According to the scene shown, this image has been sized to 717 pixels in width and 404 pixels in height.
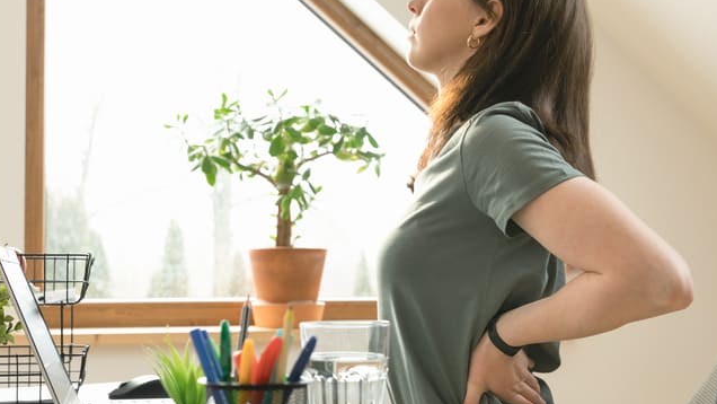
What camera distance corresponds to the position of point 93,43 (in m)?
3.02

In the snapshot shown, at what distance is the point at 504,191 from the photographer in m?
1.24

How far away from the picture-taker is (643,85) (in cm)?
313

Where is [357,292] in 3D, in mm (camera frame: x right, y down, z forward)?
(-2, 286, 3190)

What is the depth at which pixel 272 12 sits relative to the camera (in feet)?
10.4

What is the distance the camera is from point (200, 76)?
310cm

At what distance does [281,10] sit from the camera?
3171 millimetres

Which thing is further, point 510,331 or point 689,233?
point 689,233

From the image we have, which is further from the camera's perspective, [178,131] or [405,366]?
[178,131]

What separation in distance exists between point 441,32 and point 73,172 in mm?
1703

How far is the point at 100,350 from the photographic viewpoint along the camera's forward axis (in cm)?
274

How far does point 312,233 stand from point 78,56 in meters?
0.88

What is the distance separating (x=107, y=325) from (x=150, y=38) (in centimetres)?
87

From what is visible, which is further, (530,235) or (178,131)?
(178,131)

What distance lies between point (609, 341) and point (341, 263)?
2.81 ft

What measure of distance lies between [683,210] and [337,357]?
2.46 m

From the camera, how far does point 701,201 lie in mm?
3154

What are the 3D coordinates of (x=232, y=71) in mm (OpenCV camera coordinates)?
(-389, -403, 3128)

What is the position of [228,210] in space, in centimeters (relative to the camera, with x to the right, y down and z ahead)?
(-40, 3, 309)

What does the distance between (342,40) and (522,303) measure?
1.98 meters

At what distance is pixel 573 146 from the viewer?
4.72 ft
